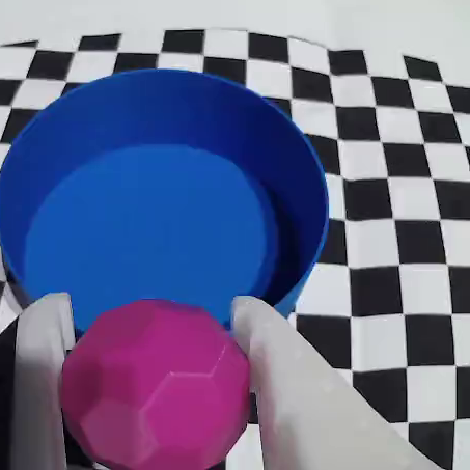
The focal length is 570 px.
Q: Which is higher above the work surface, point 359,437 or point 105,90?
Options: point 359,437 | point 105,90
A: point 359,437
